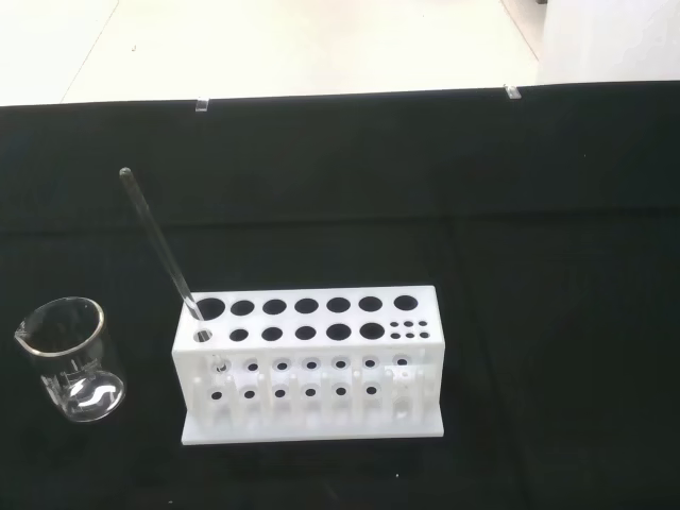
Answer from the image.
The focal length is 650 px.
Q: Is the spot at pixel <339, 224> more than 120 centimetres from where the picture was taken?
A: no
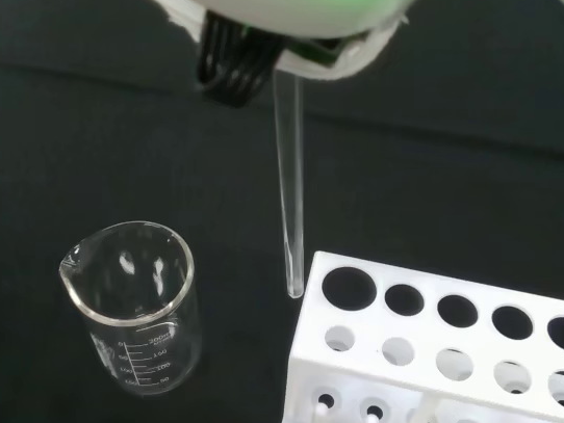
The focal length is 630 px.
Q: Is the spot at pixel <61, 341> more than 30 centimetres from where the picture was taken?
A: yes
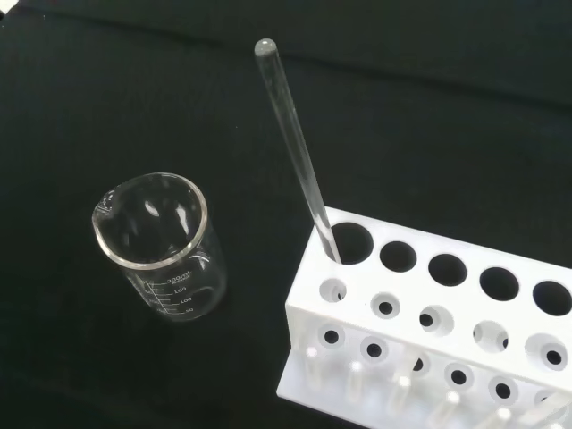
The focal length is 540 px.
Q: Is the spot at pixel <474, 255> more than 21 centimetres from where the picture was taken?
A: yes
